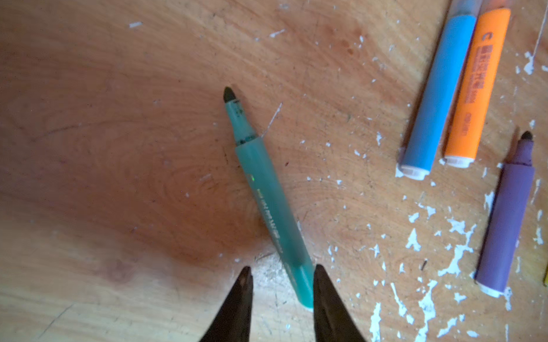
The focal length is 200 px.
From the viewpoint of this photo, the green pen at x=267, y=196 is 4.0in away.
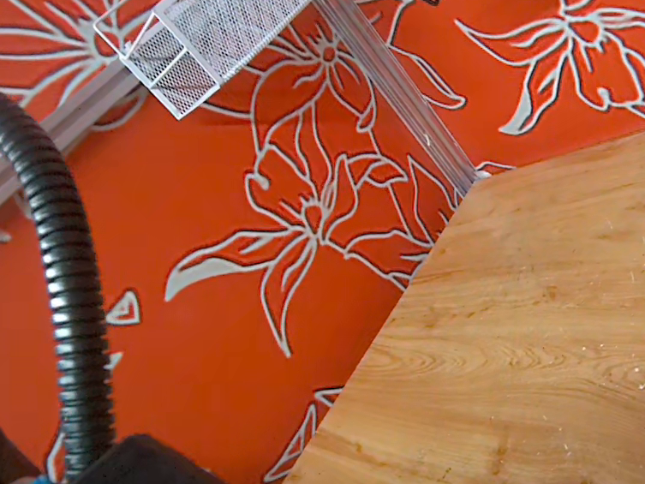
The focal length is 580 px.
From the viewpoint of this photo, the spot at pixel x=240, y=149 is 31.4in away.
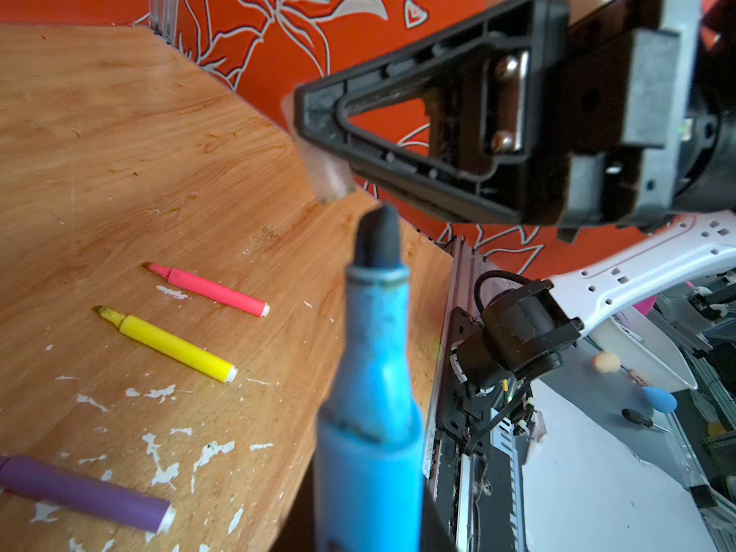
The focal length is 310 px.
From the viewpoint of this photo, the spot at pixel x=205, y=25 is 23.0in away.
